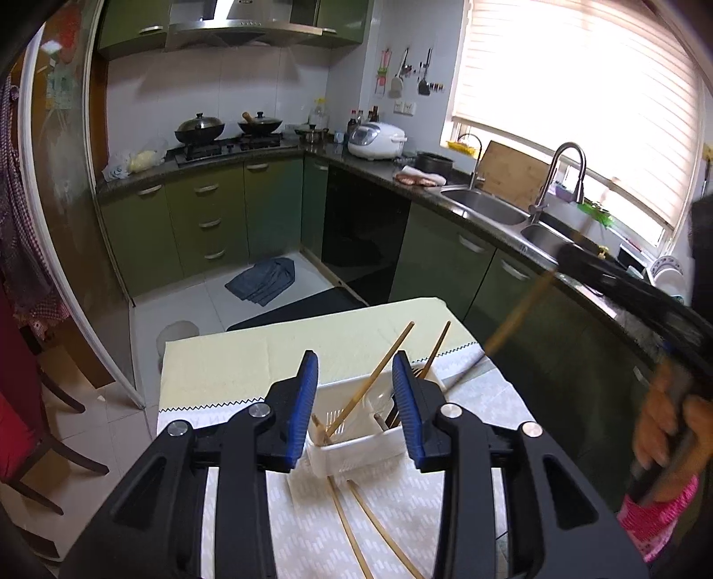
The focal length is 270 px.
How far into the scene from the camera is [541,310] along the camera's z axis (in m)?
0.738

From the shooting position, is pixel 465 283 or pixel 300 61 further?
pixel 300 61

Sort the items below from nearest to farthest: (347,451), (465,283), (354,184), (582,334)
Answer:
(347,451) → (582,334) → (465,283) → (354,184)

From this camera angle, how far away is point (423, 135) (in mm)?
1464

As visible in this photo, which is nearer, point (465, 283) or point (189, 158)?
point (465, 283)

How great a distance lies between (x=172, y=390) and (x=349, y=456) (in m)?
0.317

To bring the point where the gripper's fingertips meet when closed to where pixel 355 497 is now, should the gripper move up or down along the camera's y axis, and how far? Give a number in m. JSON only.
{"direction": "down", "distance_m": 0.230}

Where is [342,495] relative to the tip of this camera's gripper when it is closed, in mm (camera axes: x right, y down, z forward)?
(-14, 227, 153)

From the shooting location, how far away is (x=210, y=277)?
1.656 meters

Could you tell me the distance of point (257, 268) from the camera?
1.815 meters

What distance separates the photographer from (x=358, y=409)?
275 millimetres

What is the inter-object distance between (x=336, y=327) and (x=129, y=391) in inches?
41.24

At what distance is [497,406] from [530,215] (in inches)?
38.97

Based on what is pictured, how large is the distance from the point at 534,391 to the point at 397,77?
1.929 m

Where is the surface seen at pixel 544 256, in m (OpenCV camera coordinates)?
(0.627, -0.118, 0.740)

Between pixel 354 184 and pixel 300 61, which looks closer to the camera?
pixel 354 184

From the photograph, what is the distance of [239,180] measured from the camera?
1.392 meters

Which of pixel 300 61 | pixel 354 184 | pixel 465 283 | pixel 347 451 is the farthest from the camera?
pixel 300 61

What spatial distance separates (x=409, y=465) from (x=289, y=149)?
1.676m

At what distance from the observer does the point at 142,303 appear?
1399mm

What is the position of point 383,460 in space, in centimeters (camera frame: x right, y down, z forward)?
(4.0, 23.3, 32.6)

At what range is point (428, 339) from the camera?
1.704ft

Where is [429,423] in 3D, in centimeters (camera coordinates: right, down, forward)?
(2.4, 4.1, 7.7)

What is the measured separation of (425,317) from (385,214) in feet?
2.422

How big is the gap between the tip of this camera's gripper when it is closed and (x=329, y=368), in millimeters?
331

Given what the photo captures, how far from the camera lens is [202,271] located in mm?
1587

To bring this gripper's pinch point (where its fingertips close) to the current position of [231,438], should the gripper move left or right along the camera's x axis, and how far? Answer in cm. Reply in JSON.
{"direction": "left", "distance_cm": 3.5}
